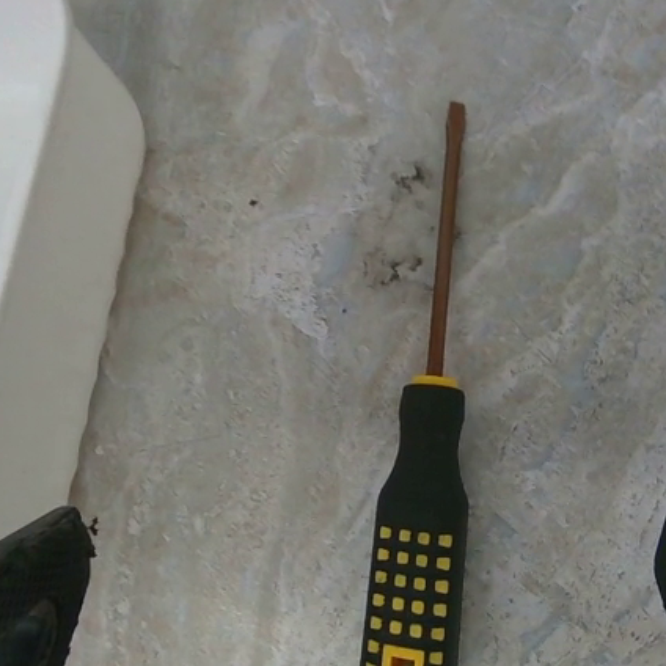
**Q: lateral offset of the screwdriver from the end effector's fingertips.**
0.013 metres to the right.

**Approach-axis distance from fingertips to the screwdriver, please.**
0.047 metres.

